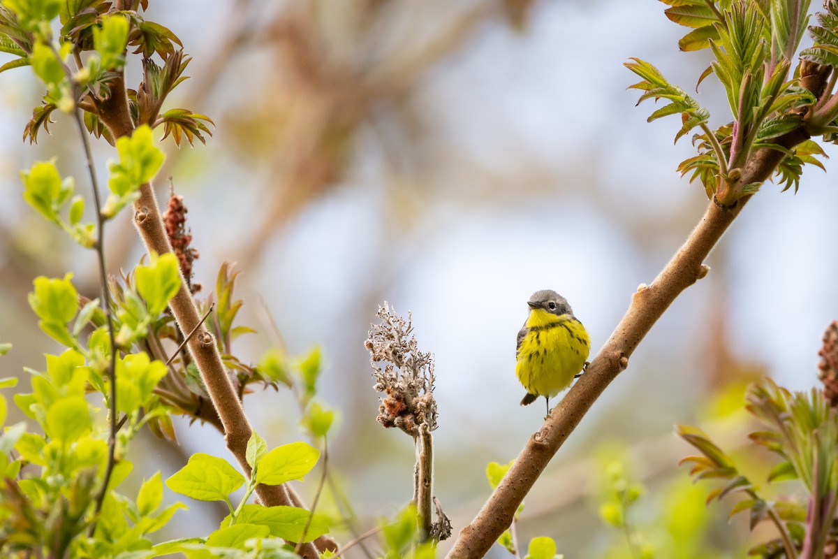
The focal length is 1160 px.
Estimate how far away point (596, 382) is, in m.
0.86
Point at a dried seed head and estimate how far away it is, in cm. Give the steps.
Position in the image: (401, 374)
Edge pixels: (384, 303), (417, 434)
Apparent size = √((417 - 384)² + (434 - 303)²) = 135 px
Real size ≈ 9.1 cm
Depth = focal length · real size / apparent size = 1160 · 9.1 / 135 = 78.2 cm
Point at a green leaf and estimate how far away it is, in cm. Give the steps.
Position in the image: (282, 521)
Edge pixels: (228, 516), (327, 528)
Apparent size = √((327 - 228)² + (528 - 516)²) = 100 px
Real size ≈ 6.5 cm
Depth = focal length · real size / apparent size = 1160 · 6.5 / 100 = 75.4 cm
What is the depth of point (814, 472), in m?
0.72
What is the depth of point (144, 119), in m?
0.88
